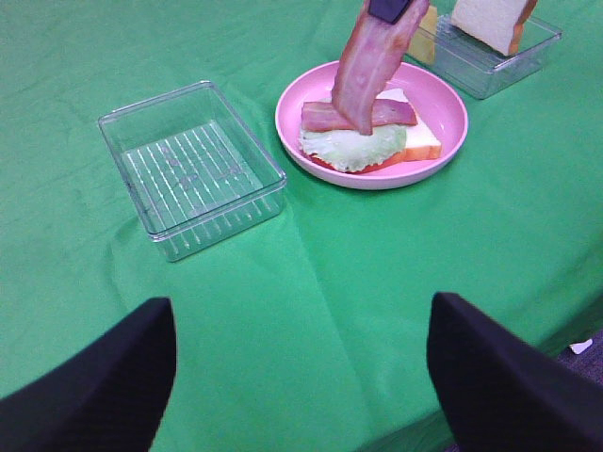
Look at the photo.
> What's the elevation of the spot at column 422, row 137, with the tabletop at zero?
22 millimeters
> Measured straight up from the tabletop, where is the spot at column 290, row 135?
16 millimeters
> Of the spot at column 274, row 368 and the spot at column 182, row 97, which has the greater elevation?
the spot at column 182, row 97
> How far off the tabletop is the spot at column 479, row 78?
24 millimeters
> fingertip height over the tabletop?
244 millimeters
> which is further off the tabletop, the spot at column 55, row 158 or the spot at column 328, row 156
the spot at column 328, row 156
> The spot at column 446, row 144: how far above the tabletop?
15 millimeters
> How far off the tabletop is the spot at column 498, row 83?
16 millimeters
